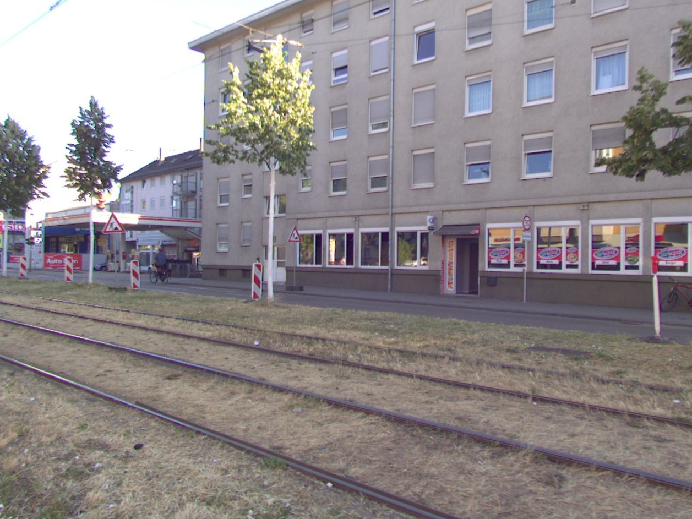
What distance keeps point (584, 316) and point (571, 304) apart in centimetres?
288

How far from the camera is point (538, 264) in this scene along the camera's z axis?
67.6 feet

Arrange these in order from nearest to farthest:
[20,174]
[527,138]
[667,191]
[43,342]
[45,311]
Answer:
[43,342] < [45,311] < [667,191] < [527,138] < [20,174]

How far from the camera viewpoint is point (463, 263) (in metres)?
24.6

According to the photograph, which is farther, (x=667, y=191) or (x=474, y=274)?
(x=474, y=274)

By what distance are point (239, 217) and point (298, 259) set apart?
5356mm

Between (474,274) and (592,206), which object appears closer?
(592,206)

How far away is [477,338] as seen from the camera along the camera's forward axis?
9.11 metres

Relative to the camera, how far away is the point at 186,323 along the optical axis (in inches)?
444

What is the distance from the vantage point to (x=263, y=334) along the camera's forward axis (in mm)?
9910

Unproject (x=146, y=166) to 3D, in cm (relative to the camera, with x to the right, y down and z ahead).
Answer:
(-2739, -1238, 7551)

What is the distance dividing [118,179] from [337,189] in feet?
33.0

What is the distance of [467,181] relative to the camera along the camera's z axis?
22391 millimetres

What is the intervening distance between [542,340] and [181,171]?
60.6 metres

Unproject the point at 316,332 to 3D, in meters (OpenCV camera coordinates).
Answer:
(-0.54, 1.31, 10.22)

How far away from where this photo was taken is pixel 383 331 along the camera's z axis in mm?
9944

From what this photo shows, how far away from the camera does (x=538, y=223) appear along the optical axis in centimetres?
2054

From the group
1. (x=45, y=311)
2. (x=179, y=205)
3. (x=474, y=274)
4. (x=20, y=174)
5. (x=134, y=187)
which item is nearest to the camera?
(x=45, y=311)

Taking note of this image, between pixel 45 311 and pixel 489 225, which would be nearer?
pixel 45 311

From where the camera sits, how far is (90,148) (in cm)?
2184

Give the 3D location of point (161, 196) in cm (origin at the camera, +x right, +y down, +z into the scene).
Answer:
(-2275, -760, 6772)

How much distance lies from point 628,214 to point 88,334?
16904mm

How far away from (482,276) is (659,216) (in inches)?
261
